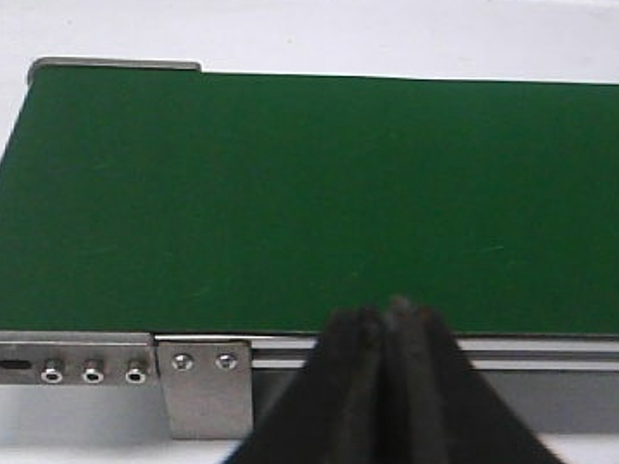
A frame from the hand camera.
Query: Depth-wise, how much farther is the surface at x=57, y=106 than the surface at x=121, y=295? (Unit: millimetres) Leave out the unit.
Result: 70
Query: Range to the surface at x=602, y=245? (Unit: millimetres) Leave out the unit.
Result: 339
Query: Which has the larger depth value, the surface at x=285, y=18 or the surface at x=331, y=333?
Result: surface at x=285, y=18
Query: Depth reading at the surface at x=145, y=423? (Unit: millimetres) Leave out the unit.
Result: 364
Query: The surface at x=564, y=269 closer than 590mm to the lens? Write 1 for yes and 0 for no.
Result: 1
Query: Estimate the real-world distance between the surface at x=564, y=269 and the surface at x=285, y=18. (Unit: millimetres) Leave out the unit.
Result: 295
